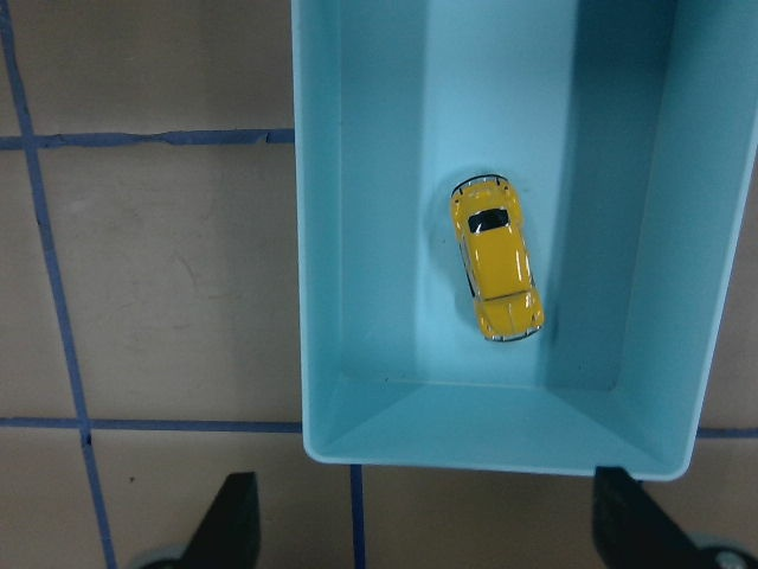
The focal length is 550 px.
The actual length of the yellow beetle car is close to 12.0 cm.
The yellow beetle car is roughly 4.1 cm across.
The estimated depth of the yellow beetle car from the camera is 36.7 cm.
